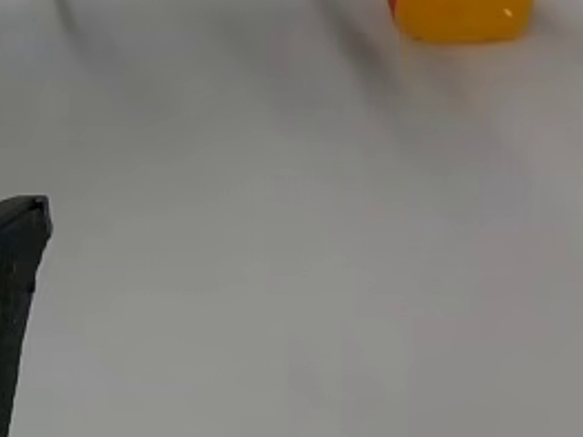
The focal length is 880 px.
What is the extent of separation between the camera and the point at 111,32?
347mm

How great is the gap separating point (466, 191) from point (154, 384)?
0.127 meters

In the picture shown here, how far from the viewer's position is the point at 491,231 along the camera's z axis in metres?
0.293

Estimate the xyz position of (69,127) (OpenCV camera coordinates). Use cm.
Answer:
(-8.1, -3.3, 31.4)

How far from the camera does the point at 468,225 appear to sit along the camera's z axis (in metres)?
0.295

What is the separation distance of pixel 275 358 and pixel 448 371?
50 mm

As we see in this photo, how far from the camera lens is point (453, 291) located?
0.905ft

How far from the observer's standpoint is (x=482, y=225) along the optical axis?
0.295 meters

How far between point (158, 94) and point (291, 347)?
0.119 metres

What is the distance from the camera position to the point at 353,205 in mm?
298

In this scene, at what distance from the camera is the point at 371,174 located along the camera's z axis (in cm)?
30.8

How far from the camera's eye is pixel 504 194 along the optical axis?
0.305m

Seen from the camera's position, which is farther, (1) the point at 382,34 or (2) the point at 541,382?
(1) the point at 382,34

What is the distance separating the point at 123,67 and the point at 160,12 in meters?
0.037

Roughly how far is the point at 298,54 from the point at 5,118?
0.381 feet

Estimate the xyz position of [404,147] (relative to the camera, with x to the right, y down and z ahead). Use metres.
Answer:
(0.041, -0.026, 0.317)

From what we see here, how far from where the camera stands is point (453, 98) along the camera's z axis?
33.6 cm

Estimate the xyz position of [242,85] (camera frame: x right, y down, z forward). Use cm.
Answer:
(-1.9, -5.1, 33.3)

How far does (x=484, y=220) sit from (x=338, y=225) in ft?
0.162
